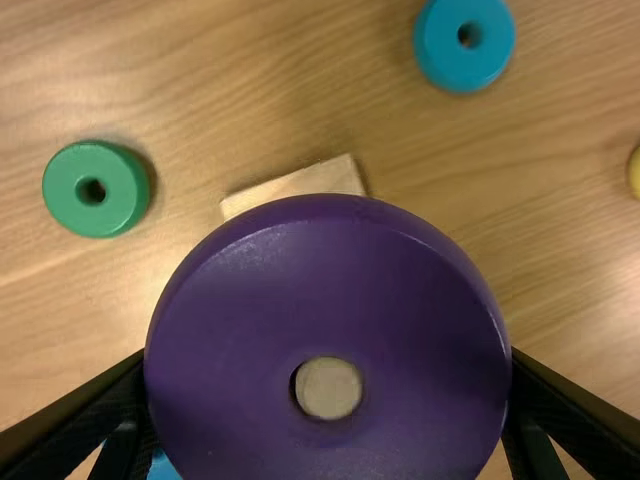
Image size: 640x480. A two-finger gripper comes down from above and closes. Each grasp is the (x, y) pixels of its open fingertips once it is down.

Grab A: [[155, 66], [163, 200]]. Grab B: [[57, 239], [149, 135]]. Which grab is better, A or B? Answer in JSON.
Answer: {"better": "B", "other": "slips"}

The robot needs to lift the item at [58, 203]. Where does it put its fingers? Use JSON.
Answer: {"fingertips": [[92, 122], [115, 252]]}

